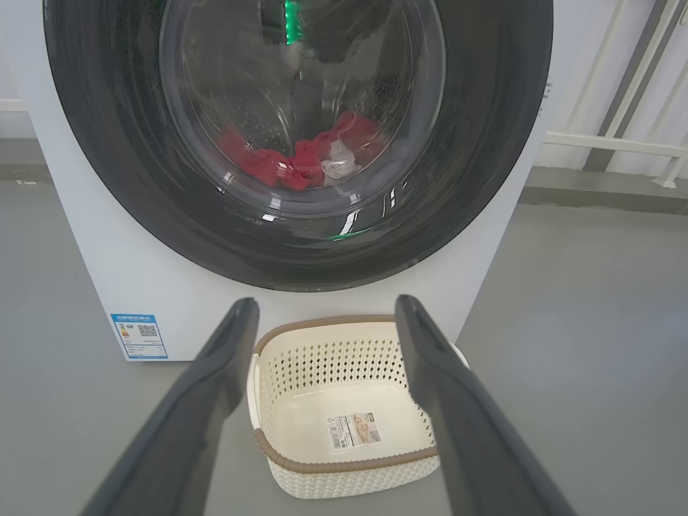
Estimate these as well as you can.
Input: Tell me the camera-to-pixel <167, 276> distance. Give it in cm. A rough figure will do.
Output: About 47 cm.
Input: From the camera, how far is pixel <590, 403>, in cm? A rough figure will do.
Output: About 61 cm.
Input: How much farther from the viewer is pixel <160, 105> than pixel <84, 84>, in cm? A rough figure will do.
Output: About 5 cm.
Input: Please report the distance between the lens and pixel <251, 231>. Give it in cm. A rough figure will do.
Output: About 42 cm.
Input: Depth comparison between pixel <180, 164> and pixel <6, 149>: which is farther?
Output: Pixel <6, 149>.
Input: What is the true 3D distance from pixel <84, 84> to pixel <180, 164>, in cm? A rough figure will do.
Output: About 11 cm.
